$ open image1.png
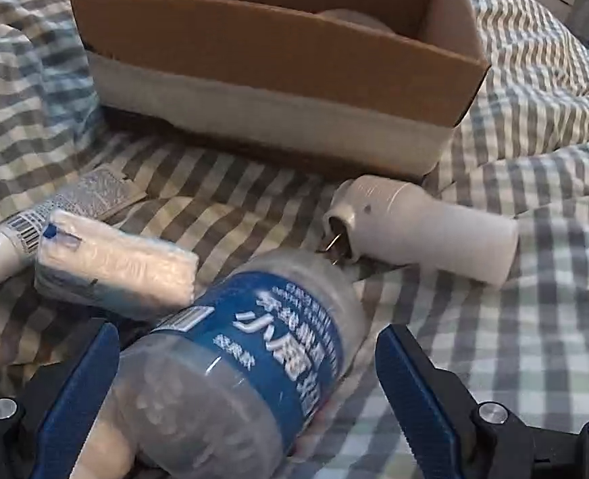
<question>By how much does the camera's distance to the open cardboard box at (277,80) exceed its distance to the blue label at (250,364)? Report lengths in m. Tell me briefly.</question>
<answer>by 0.082 m</answer>
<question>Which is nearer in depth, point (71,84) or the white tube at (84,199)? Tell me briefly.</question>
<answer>It's the white tube at (84,199).</answer>
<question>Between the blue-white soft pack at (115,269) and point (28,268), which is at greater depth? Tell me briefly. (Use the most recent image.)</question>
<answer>That would be point (28,268).</answer>
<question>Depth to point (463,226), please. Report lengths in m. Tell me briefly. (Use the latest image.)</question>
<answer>Roughly 0.190 m.</answer>
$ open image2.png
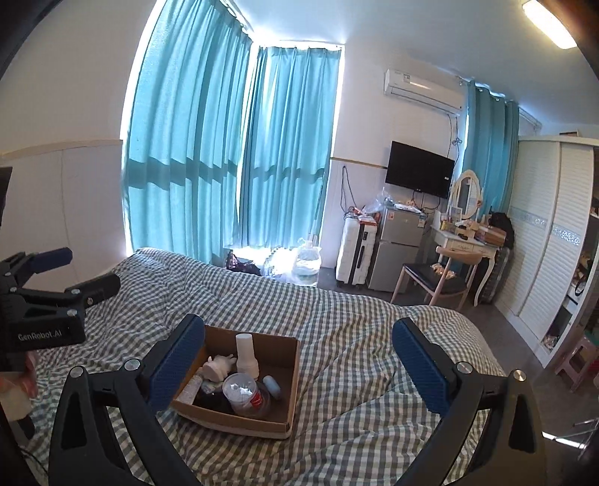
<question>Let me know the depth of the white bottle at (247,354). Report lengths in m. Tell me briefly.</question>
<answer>Its depth is about 0.405 m.</answer>
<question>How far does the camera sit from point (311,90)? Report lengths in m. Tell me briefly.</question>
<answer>Approximately 1.999 m.</answer>
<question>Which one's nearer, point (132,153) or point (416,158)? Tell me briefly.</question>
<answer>It looks like point (132,153) is nearer.</answer>
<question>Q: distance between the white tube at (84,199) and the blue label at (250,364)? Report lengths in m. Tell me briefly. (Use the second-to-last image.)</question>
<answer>About 0.132 m.</answer>
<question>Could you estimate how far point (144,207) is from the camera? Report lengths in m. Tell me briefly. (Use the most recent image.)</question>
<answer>Estimated at 1.097 m.</answer>
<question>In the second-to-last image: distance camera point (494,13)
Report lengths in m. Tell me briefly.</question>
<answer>0.416 m or so.</answer>
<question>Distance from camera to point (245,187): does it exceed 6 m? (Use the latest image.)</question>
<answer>nope</answer>
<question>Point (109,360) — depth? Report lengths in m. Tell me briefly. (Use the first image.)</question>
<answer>It's about 0.097 m away.</answer>
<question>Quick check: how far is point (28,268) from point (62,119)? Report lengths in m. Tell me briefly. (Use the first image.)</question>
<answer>Somewhere around 0.122 m.</answer>
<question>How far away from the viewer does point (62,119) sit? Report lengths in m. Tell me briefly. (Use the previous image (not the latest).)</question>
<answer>Close to 0.228 m.</answer>
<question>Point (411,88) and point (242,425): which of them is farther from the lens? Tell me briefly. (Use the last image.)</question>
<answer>Point (411,88) lies farther out.</answer>
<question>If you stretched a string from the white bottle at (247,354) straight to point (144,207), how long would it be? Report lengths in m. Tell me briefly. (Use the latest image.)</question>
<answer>Looks like 1.140 m.</answer>
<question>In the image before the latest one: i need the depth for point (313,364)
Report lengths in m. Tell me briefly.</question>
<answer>That's 0.130 m.</answer>
